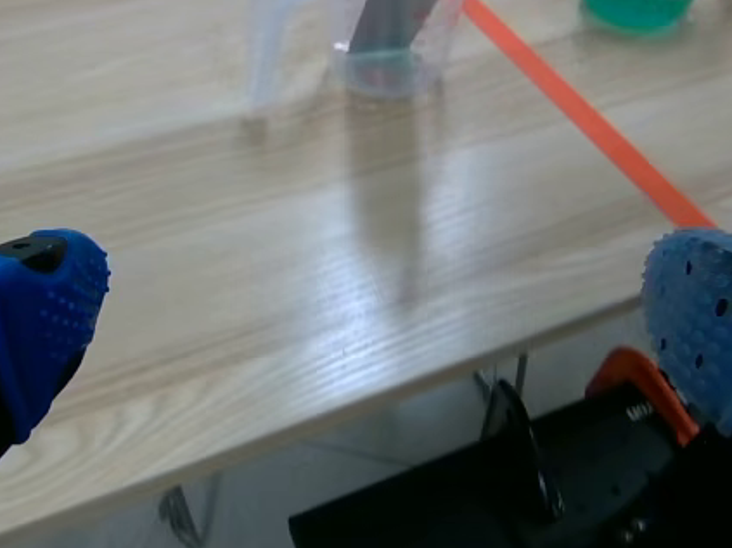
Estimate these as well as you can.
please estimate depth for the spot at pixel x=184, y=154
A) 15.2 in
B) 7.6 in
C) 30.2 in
A) 15.2 in
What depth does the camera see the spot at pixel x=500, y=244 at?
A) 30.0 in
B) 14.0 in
B) 14.0 in
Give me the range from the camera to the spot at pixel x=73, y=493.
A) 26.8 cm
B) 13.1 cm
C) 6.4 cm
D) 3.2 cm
A) 26.8 cm
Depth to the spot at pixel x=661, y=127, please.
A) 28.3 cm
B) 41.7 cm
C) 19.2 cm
B) 41.7 cm
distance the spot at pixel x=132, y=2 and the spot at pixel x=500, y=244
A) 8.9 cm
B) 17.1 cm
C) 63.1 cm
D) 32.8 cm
D) 32.8 cm
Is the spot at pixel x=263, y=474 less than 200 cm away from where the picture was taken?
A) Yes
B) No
A) Yes
